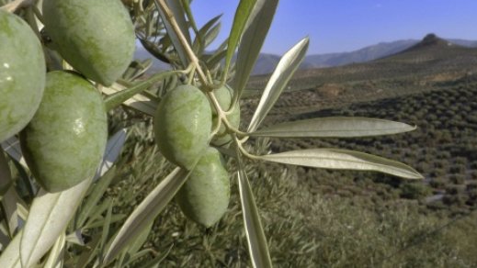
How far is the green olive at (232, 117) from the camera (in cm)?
11.9
